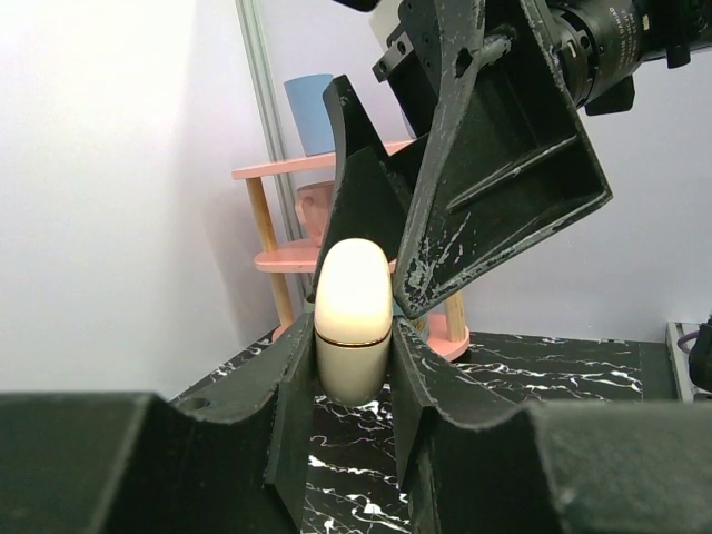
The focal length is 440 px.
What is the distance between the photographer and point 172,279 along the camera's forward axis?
76.5cm

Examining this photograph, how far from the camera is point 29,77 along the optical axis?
57.2 cm

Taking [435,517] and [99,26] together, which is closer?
[435,517]

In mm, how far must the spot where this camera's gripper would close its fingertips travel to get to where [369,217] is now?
96

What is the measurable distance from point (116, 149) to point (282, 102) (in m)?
0.38

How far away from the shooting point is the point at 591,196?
146 millimetres

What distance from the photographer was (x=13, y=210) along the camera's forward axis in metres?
0.56

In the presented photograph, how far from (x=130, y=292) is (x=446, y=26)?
69.2 centimetres

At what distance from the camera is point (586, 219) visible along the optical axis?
0.72m

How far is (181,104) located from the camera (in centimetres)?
76.9

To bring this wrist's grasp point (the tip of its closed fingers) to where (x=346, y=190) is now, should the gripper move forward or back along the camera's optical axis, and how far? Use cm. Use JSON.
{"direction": "forward", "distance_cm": 7.8}

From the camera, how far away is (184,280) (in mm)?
785

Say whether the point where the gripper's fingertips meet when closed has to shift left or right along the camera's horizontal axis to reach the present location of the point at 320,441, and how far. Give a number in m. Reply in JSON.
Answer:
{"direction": "left", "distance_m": 0.048}

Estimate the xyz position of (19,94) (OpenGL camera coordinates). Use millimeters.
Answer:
(-443, 232, -562)

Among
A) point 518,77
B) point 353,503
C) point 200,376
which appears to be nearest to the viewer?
point 518,77

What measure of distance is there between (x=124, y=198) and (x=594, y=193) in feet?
2.32

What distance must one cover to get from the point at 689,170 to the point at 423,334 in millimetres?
468

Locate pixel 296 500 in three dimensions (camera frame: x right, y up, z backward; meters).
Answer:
(-0.013, -0.049, -0.092)

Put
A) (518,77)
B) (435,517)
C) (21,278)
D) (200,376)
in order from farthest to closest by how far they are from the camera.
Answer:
(200,376) → (21,278) → (518,77) → (435,517)

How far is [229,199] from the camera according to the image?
0.87 meters

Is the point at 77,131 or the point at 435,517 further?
the point at 77,131

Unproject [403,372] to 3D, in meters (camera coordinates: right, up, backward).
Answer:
(0.010, -0.023, -0.099)

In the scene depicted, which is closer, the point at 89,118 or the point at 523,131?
the point at 523,131

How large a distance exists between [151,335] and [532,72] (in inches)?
29.01

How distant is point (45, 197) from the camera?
23.19 inches

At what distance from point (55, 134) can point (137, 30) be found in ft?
0.76

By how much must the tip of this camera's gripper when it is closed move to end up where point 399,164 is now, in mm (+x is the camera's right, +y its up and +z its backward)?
(25, 78, -90)
